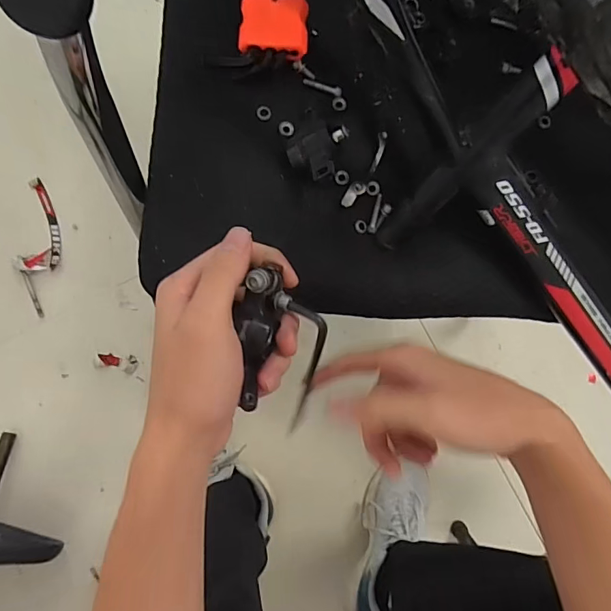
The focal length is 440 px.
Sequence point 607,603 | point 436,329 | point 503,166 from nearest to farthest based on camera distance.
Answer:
point 607,603 < point 503,166 < point 436,329

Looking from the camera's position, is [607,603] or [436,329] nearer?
[607,603]

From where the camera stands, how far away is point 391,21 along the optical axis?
253mm

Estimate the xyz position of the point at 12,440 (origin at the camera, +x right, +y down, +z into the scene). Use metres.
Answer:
(-0.481, 0.221, 0.721)

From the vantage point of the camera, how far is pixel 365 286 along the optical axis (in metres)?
0.377

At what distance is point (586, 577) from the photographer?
240 millimetres

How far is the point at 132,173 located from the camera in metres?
0.345

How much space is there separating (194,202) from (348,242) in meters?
0.129

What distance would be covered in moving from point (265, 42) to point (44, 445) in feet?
2.403

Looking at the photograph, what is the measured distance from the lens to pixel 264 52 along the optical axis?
35.2 cm

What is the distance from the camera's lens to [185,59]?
36.7 cm

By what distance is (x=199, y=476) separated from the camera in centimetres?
22.7

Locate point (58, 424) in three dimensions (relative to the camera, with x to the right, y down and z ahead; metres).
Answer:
(-0.427, 0.206, 0.758)

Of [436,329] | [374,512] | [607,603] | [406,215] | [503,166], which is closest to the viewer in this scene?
[607,603]

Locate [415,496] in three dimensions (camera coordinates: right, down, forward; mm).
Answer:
(184, 319, 732)

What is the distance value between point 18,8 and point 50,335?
2.165ft

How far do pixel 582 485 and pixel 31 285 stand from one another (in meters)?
0.819

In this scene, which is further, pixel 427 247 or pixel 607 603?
pixel 427 247

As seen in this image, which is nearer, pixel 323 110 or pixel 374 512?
pixel 323 110

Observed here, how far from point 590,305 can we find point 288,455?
56.9 cm

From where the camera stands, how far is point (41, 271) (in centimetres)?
76.0

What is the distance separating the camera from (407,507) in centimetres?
71.2
